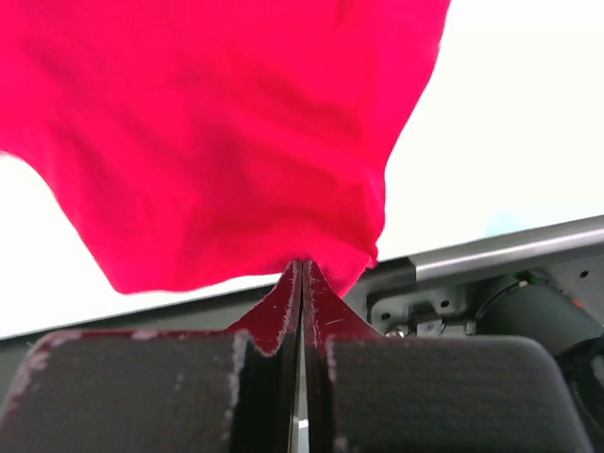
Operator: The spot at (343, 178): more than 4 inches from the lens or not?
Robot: Yes.
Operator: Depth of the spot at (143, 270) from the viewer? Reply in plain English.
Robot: The camera is 7.5 inches from the spot at (143, 270).
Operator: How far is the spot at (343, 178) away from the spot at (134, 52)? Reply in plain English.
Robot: Estimated: 4.3 inches.
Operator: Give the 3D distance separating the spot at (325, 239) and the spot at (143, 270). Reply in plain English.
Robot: They're about 3.8 inches apart.
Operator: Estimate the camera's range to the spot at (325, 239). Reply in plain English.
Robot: I'd estimate 7.8 inches.
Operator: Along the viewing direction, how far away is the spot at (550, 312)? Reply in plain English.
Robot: I'd estimate 8.3 inches.
